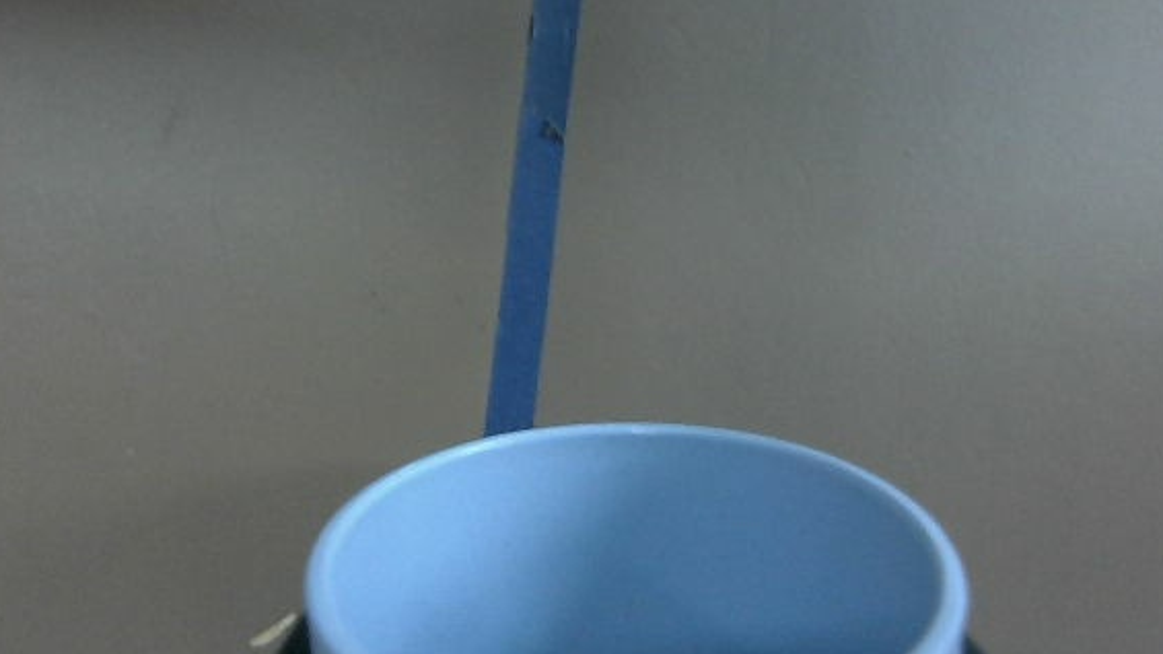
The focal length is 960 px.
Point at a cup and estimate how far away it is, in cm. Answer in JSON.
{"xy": [585, 587], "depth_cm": 14.3}
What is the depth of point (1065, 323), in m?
0.219
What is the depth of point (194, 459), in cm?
18.4
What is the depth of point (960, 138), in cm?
21.6
